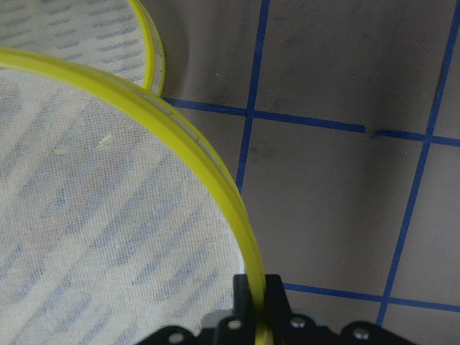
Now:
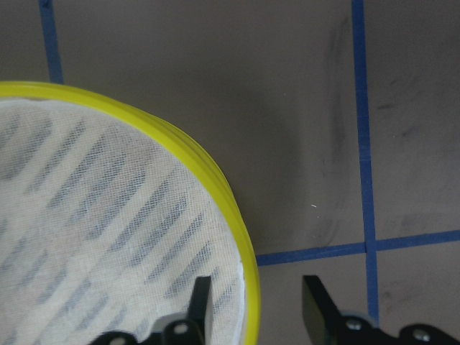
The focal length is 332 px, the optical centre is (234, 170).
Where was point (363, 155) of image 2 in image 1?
[257, 48]
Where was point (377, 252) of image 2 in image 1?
[253, 118]
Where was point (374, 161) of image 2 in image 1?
[264, 54]
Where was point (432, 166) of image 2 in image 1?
[303, 68]
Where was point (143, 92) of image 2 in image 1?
out of view
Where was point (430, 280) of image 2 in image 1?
[286, 148]
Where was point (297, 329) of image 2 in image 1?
hidden
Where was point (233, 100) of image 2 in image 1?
out of view
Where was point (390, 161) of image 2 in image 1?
[275, 57]
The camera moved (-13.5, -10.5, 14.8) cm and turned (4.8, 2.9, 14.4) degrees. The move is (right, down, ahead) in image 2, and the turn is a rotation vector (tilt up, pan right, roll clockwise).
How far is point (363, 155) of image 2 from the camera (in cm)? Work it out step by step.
In image 1: (257, 48)
Lens distortion: small
Corrected for the turn = (257, 48) rotated by (-4.8, -2.9, -14.4) degrees = (213, 79)
Parallax in x = 213 - 363 = -150 px
Pixels from centre = 213 - 234 = -21 px
Depth = (focal length * move right - pixels from centre * move ahead) / parallax = (332 * (-13.5) - (-21) * 14.8) / (-150) = (-4482 - (-310.8)) / (-150) = -4171.2 / (-150) = 27.8 cm
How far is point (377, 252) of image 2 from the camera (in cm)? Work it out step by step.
In image 1: (253, 118)
Lens distortion: small
Corrected for the turn = (253, 118) rotated by (-4.8, -2.9, -14.4) degrees = (226, 145)
Parallax in x = 226 - 377 = -151 px
Pixels from centre = 226 - 234 = -8 px
Depth = (focal length * move right - pixels from centre * move ahead) / parallax = (332 * (-13.5) - (-8) * 14.8) / (-151) = (-4482 - (-118.4)) / (-151) = -4363.6 / (-151) = 28.9 cm
